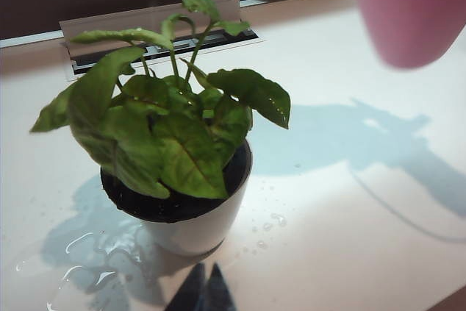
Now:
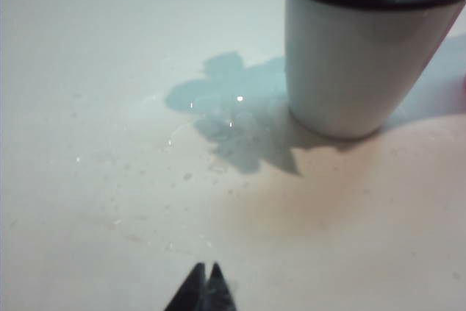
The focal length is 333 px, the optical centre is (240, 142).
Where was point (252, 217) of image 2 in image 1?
out of view
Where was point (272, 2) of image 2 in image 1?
hidden
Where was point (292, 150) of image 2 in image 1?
[160, 279]
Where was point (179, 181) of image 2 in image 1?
out of view
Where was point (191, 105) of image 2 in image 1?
[67, 255]
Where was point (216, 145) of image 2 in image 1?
[94, 295]
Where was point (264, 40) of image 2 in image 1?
hidden
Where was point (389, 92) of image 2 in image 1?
[216, 233]
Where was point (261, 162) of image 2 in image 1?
[132, 302]
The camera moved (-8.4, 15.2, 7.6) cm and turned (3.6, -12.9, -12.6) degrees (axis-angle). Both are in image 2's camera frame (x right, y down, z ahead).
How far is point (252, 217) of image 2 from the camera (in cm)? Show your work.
Match in image 1: out of view, so can't triangulate
Depth ≈ 24.0 cm
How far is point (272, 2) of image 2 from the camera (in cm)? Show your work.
Match in image 1: hidden, so can't triangulate
Depth ≈ 52.9 cm
